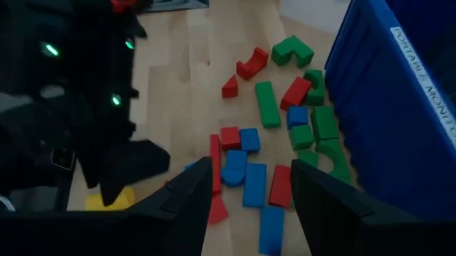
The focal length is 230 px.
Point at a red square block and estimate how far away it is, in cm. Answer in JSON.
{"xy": [229, 131], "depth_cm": 37.6}
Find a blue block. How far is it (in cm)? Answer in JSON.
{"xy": [255, 170], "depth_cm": 34.5}
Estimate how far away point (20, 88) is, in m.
0.16
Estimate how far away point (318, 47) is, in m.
0.50
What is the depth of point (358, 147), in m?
0.34
